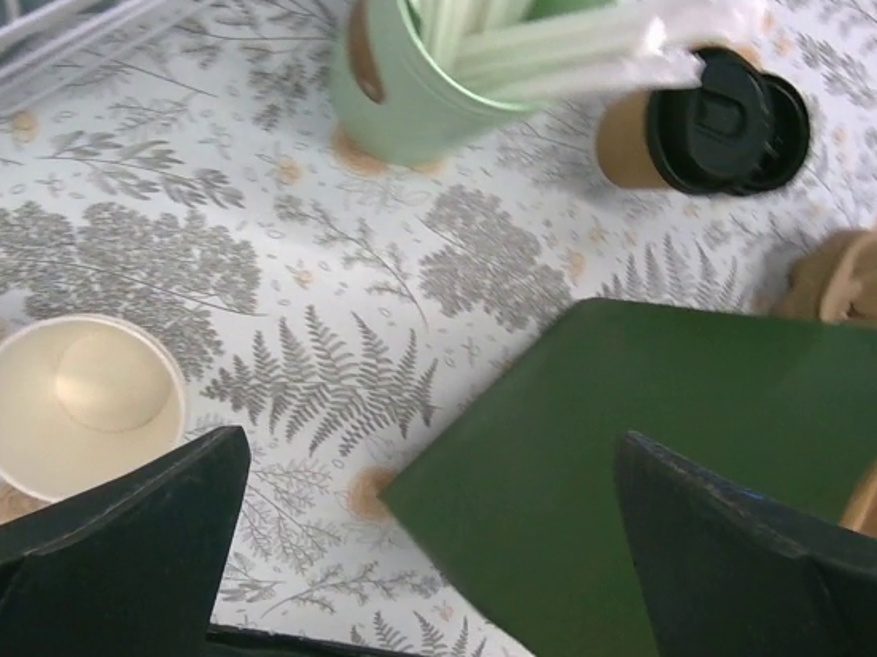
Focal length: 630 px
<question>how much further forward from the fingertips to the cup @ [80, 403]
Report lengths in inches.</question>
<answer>4.7 inches</answer>
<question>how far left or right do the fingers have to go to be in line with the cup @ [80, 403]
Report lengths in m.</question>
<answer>left: 0.192 metres</answer>
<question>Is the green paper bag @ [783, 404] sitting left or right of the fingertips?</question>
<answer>right</answer>
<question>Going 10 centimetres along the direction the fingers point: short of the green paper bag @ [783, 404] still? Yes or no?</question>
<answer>no</answer>
